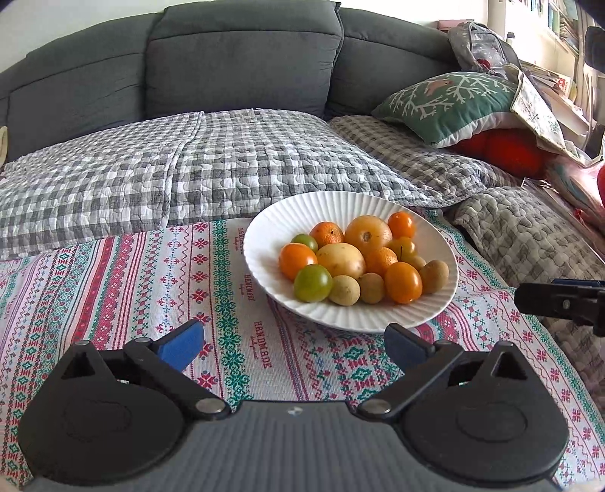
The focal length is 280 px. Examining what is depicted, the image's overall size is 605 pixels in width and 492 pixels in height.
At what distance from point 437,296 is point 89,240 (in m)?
0.411

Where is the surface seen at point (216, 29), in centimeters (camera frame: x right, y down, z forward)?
(-22.9, -67.6, 60.2)

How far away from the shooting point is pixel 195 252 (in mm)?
304

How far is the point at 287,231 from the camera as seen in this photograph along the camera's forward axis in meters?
0.307

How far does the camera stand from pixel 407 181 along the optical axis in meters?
0.407

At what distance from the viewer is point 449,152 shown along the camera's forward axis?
0.467 meters

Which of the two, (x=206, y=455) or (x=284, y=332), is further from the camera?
(x=284, y=332)

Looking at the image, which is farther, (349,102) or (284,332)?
(349,102)

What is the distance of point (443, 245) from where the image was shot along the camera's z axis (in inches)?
10.75

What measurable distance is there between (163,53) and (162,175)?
24.10 inches

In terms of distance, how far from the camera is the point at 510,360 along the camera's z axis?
0.229 ft

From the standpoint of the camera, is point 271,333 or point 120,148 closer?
point 271,333

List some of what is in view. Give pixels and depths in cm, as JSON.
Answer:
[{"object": "patterned cloth", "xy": [114, 273], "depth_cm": 27.0}]

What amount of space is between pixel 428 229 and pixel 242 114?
57.2 centimetres

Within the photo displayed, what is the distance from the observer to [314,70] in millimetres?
688

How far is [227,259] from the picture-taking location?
30.3 cm

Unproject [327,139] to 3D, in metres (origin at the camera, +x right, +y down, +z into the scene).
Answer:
(0.063, -0.226, 0.498)

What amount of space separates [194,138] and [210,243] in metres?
0.292
